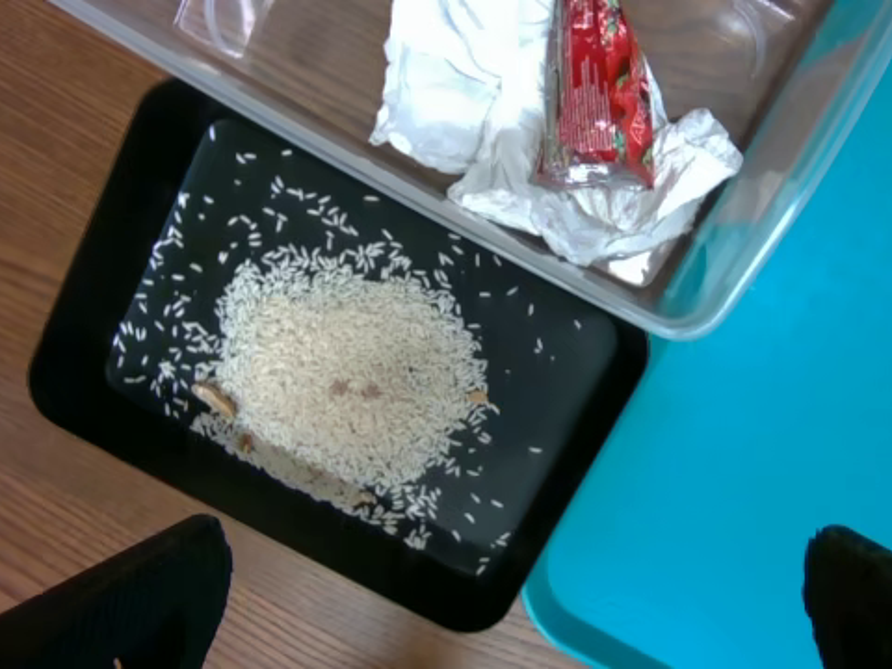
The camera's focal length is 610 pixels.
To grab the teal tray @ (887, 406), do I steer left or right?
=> right
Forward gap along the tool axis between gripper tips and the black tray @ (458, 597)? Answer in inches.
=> approximately 6.3 in
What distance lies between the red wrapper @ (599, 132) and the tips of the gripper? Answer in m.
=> approximately 0.210 m
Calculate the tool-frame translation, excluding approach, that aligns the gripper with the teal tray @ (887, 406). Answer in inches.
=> right by 7.7 in; down by 4.0 in
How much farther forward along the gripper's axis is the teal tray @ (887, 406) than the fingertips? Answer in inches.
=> approximately 7.9 in
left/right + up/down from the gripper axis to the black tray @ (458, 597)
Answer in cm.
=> left by 3.4 cm; down by 19.9 cm
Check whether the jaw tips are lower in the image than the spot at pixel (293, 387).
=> yes
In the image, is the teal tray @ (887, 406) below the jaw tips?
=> no
